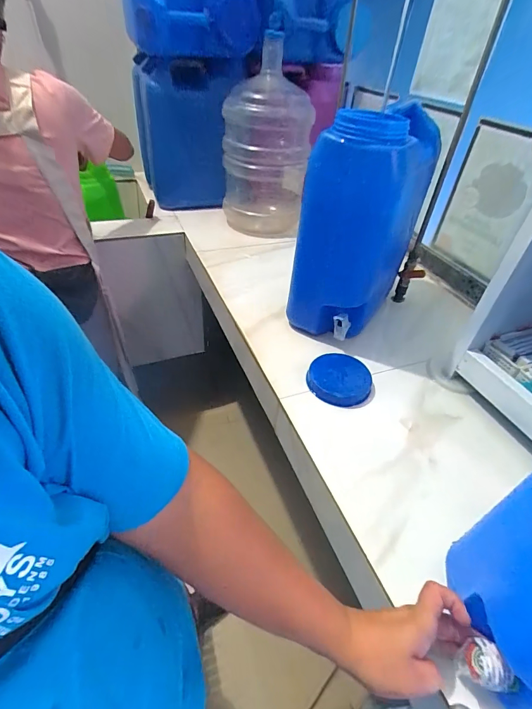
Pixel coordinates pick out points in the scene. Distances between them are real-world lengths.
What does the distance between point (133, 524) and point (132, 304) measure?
105.2 centimetres

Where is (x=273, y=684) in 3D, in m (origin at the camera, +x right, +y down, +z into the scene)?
(0.025, 1.150, 1.279)

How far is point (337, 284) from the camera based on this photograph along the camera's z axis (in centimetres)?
71.3

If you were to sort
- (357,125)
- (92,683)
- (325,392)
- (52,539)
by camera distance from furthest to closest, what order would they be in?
(325,392)
(357,125)
(92,683)
(52,539)

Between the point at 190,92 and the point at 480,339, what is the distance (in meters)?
1.084

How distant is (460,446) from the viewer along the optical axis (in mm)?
617

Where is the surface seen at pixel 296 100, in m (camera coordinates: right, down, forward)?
(0.087, -0.732, 1.060)

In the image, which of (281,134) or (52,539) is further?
(281,134)

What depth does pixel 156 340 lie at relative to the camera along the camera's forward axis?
1.363 m

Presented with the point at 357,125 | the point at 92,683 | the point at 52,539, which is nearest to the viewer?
the point at 52,539

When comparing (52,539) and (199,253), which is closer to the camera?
(52,539)

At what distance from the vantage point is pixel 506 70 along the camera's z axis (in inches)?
30.82

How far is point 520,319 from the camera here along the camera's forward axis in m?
0.692

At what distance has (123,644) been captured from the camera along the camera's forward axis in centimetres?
29.0

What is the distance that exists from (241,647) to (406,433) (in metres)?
1.263

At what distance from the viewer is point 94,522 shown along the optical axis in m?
0.242

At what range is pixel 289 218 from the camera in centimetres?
124.0

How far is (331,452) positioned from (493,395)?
307 mm

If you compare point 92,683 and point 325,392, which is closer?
point 92,683

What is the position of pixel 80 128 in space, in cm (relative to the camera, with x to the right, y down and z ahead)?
(-44.3, -53.9, 87.7)

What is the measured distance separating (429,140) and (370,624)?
0.747 meters

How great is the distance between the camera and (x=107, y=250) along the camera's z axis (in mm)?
1112

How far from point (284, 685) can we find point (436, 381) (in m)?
1.251
